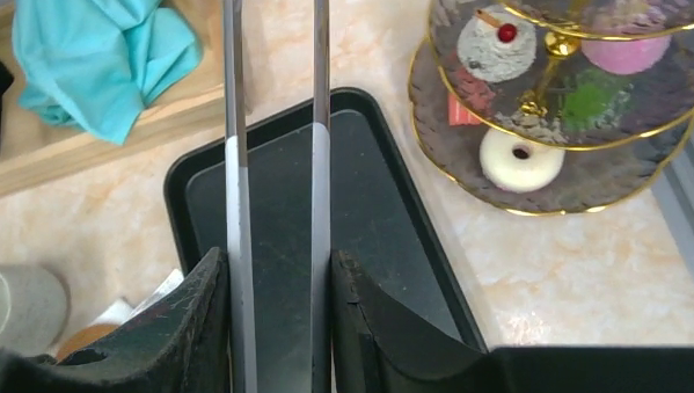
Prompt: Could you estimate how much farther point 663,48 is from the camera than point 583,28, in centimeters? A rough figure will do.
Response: 10 centimetres.

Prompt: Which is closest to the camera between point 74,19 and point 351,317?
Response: Point 351,317.

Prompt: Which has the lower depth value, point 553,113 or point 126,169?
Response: Point 553,113.

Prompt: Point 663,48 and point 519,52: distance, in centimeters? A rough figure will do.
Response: 9 centimetres.

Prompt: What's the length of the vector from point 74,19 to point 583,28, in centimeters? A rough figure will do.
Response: 50 centimetres.

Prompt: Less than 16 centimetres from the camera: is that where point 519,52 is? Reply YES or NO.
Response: NO.

